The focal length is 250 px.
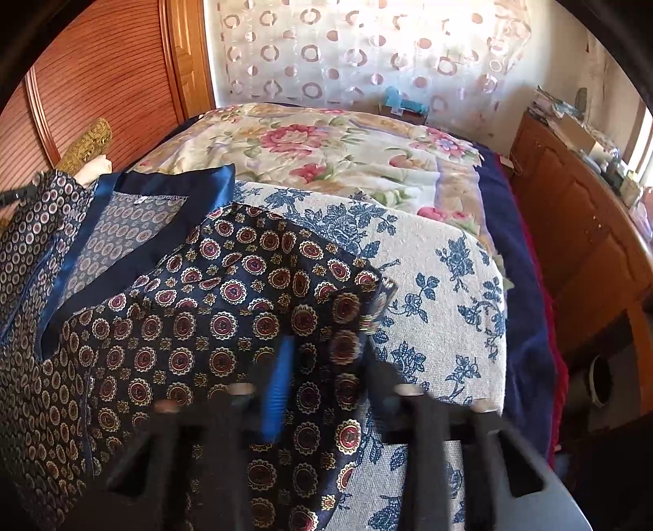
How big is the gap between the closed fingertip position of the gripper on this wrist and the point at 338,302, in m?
0.02

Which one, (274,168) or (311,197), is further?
(274,168)

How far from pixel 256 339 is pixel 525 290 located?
25.50 inches

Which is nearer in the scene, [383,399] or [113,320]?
[383,399]

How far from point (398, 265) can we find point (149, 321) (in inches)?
6.79

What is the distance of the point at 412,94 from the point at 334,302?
6.141 feet

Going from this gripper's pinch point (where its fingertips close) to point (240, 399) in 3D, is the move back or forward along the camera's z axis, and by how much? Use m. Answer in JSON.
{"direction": "back", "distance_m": 0.057}

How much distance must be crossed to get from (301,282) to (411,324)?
0.231 ft

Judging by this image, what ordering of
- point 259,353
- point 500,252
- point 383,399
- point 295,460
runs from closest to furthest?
1. point 383,399
2. point 295,460
3. point 259,353
4. point 500,252

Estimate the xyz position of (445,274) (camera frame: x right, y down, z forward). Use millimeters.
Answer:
(83, -2, 167)

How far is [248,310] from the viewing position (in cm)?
14.6

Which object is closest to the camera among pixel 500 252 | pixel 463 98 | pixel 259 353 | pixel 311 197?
pixel 259 353

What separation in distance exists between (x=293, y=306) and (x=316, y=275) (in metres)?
0.02

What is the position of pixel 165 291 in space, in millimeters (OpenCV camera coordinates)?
(-112, 10, 149)

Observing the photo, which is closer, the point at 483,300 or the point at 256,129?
the point at 483,300

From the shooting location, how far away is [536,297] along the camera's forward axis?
0.48 metres

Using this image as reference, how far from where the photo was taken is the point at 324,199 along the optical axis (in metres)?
0.22

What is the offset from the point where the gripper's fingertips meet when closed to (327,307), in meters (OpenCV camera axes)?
(-0.002, -0.020, 0.005)

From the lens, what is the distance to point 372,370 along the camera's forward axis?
0.09 metres

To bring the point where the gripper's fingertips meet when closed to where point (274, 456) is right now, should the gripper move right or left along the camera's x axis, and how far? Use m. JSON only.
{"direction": "left", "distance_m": 0.027}

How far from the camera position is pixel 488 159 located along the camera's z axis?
0.94 m

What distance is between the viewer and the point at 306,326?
135 millimetres

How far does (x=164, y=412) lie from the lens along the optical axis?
0.06 metres

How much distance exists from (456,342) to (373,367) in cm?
7.3

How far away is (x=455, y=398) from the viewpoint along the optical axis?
0.382 ft

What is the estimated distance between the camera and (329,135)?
91.4 cm

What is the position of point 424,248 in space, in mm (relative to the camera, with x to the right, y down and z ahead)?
(73, -22, 182)
